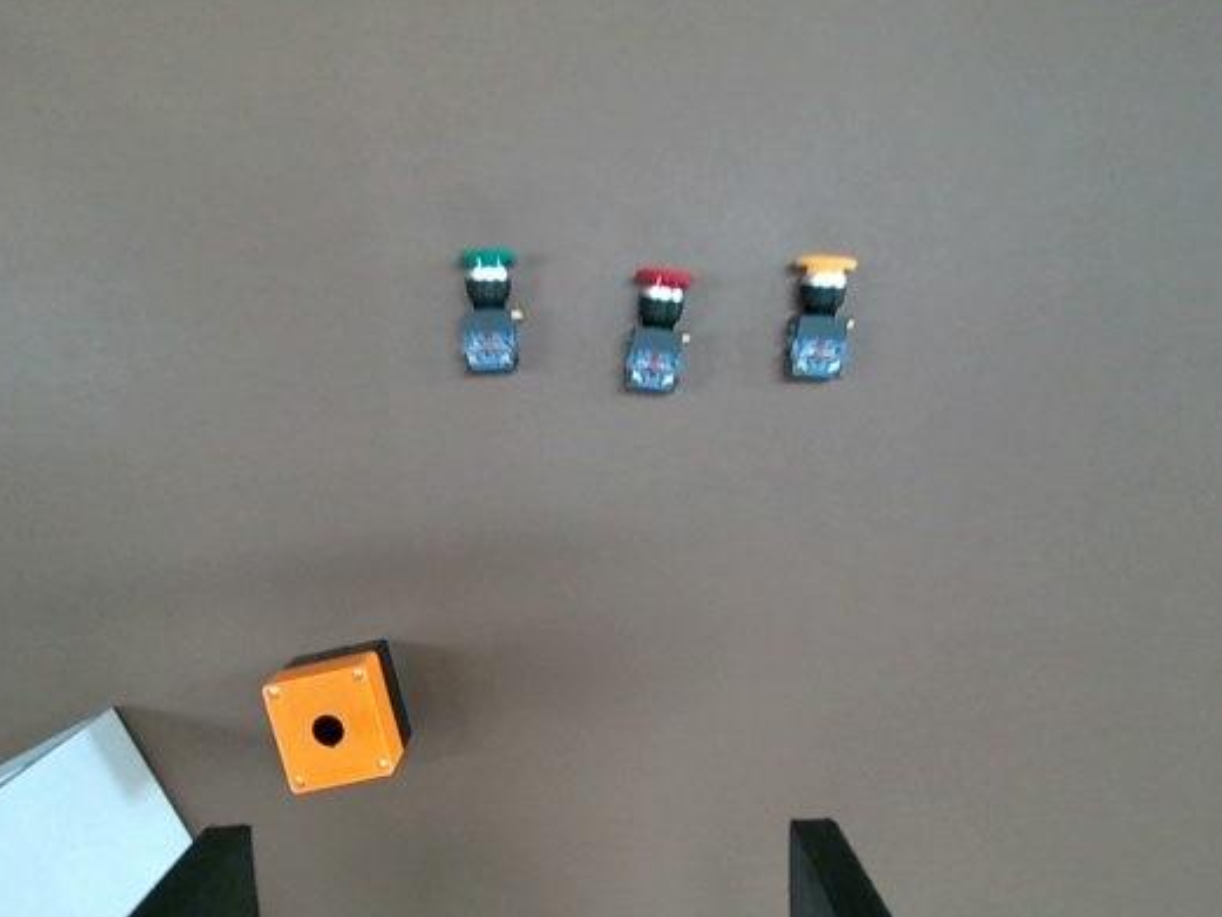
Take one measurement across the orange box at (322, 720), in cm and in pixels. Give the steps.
Real size ≈ 8.6 cm
Opposite edges: (275, 733), (402, 701)
Apparent size = √((402 - 275)² + (733 - 701)²) = 131 px
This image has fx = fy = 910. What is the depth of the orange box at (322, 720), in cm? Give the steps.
Depth = focal length × real size / apparent size = 910 × 8.6 / 131 = 59.7 cm
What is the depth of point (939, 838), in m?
0.665
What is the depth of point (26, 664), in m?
0.663
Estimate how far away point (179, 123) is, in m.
0.603
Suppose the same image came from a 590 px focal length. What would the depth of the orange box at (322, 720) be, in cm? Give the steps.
Depth = focal length × real size / apparent size = 590 × 8.6 / 131 = 38.7 cm
